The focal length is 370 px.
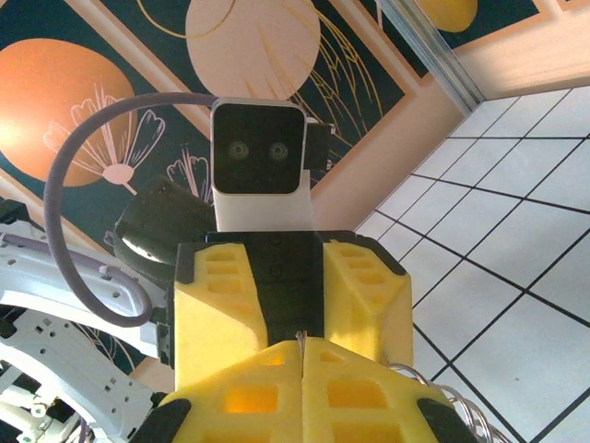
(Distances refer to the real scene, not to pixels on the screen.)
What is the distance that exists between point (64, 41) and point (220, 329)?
0.753 meters

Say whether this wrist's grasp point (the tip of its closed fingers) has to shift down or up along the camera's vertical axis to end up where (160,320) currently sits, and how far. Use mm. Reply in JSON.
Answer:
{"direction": "down", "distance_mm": 39}

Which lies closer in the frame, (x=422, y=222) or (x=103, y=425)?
(x=103, y=425)

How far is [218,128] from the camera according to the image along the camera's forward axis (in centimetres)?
16.3

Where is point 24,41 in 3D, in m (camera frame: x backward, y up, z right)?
(-0.630, 0.321, -0.472)

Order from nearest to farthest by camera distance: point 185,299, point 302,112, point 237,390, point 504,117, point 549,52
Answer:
point 237,390 → point 185,299 → point 302,112 → point 549,52 → point 504,117

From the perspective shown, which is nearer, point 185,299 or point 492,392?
point 185,299

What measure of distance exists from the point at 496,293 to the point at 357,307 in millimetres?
316

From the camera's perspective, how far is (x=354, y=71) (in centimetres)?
72.5

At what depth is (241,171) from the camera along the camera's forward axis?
17.2 cm

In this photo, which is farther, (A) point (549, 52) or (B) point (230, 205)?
(A) point (549, 52)

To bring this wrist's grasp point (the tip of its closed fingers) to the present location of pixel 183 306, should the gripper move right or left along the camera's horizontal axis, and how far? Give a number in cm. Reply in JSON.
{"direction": "left", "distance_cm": 3.5}

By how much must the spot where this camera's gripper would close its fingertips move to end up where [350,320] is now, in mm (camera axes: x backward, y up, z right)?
(-31, 2, 17)

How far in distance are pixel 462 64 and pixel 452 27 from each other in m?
0.084

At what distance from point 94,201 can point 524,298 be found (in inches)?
28.46

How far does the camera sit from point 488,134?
0.608 m

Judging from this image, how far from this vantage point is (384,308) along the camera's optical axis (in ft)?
0.357

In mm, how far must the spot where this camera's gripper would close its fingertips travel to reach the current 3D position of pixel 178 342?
41

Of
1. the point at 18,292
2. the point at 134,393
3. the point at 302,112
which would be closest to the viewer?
the point at 302,112

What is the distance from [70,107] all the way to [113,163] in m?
0.123

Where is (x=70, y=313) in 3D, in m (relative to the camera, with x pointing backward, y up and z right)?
(-0.302, -0.074, -0.188)

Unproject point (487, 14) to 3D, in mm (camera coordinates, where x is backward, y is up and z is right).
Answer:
(-571, 334, 305)

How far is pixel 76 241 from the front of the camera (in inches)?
28.50

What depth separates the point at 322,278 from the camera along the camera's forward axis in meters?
0.162

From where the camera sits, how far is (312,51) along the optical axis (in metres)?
0.706

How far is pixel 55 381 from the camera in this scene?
39.3 centimetres

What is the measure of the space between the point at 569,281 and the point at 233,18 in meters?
0.664
